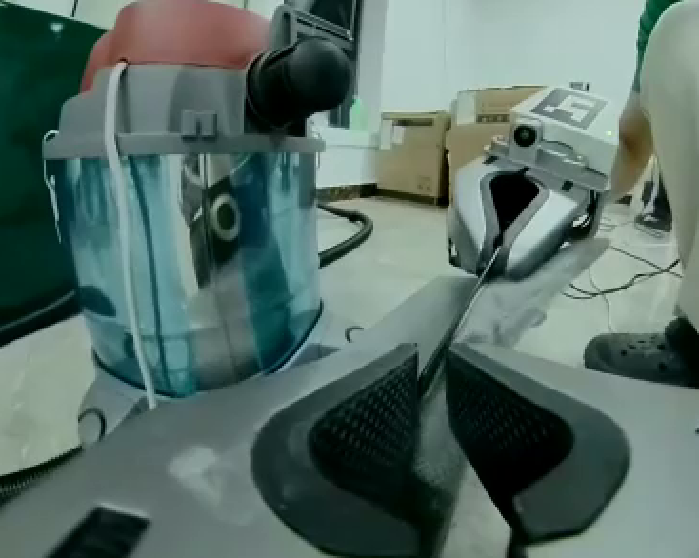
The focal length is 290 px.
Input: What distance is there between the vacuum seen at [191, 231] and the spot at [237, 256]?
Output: Roughly 4.6 cm.
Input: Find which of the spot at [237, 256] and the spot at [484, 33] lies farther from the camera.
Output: The spot at [484, 33].
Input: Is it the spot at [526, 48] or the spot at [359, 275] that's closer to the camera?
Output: The spot at [359, 275].
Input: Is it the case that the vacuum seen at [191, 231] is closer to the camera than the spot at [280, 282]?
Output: Yes.
